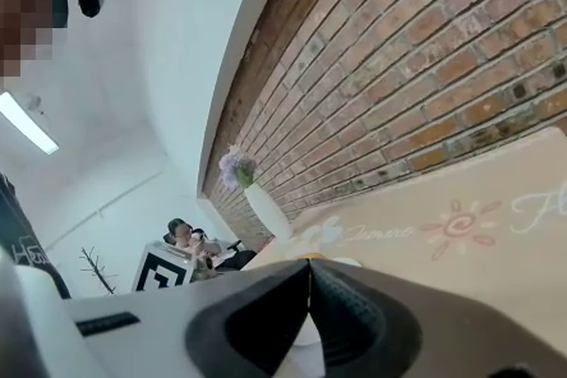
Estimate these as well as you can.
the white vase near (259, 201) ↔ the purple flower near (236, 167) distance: 13.0 cm
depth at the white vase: 60.8 cm
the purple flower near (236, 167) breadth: 10.9 cm
